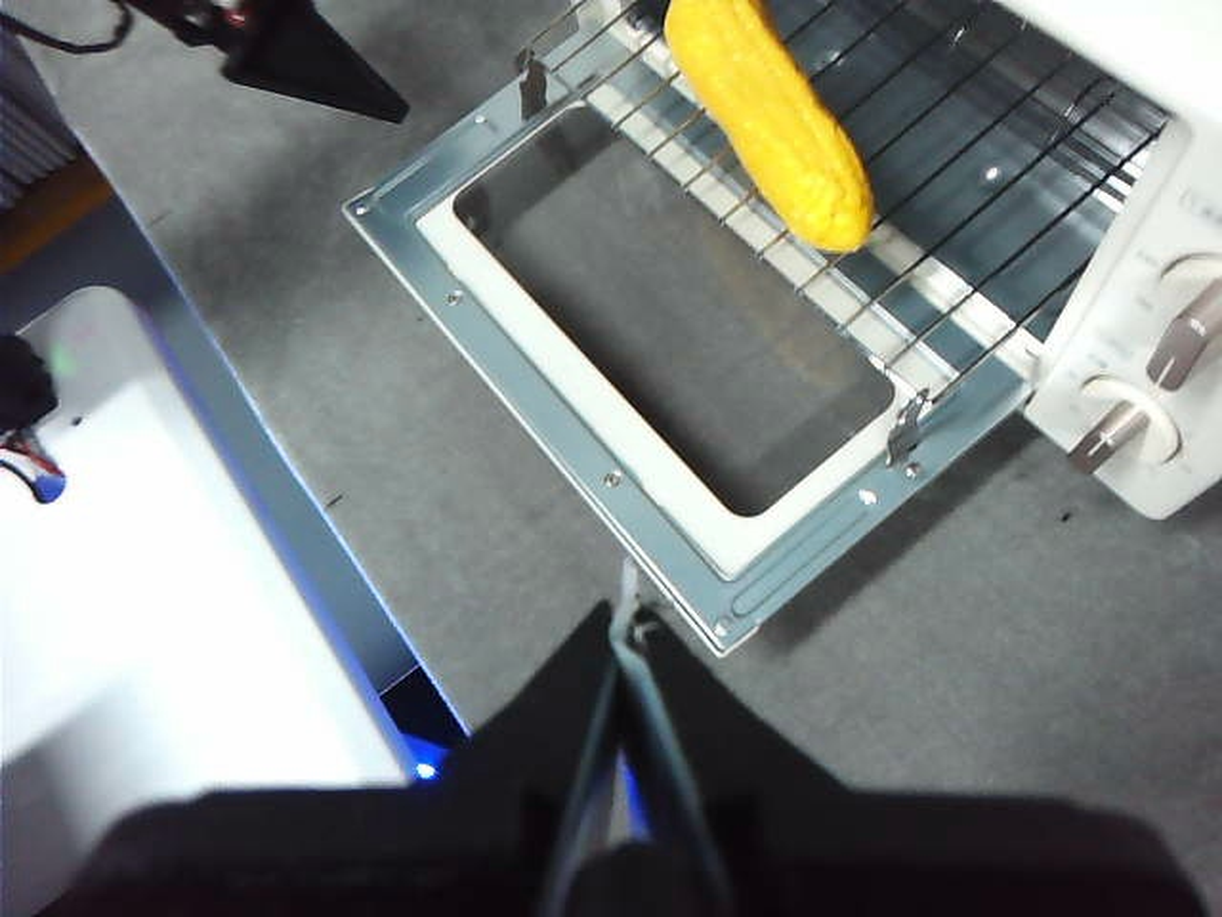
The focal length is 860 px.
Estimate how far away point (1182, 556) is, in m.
0.35
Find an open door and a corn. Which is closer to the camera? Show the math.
Open door: pixel (573, 383), depth: about 38.2 cm
Corn: pixel (768, 119), depth: about 32.1 cm
Comparison: 32.1 < 38.2
Answer: corn
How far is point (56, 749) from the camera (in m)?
0.40
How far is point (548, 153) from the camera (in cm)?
47.4
